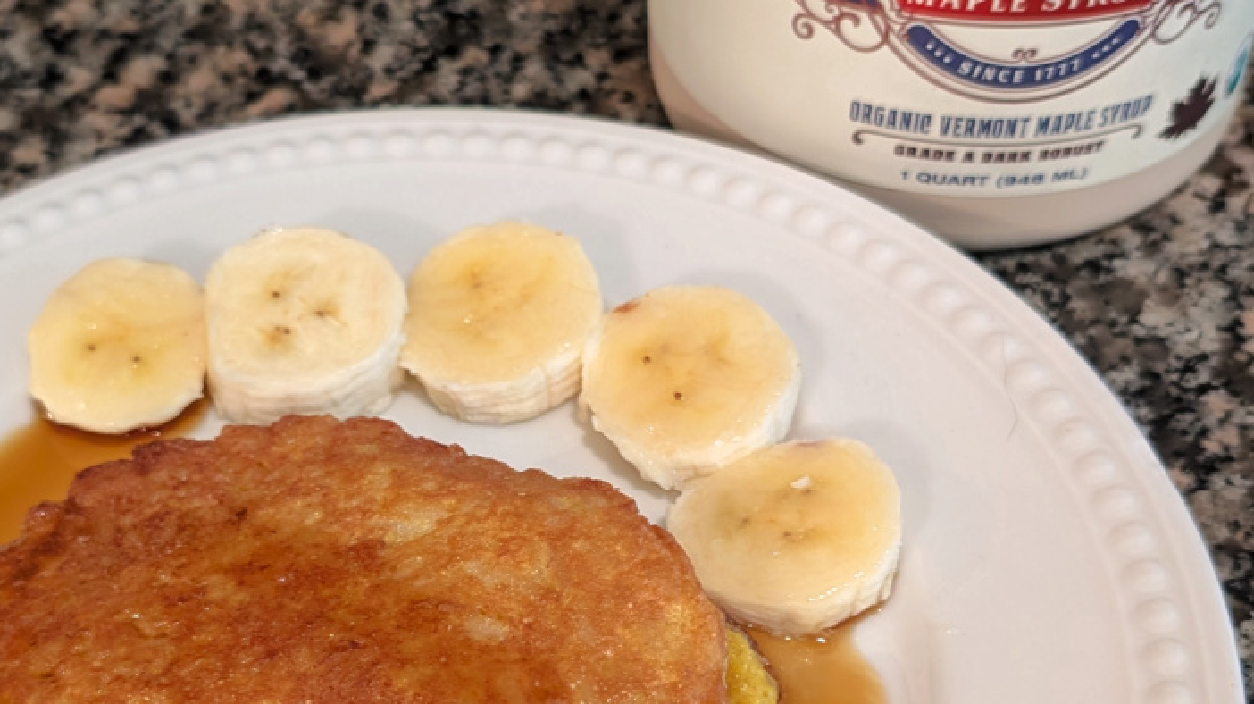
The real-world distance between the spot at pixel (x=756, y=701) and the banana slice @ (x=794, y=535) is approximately 2.5 centimeters.
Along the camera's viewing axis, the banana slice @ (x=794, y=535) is 29.6 centimeters out.
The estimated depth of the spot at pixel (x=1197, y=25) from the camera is 30.4 centimeters.
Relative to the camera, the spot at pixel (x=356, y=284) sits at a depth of 32.4 centimeters.
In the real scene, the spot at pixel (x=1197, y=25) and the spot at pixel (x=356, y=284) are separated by 13.2 centimeters, point to point.
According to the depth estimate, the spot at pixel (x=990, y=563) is 29.6 centimeters from the camera.
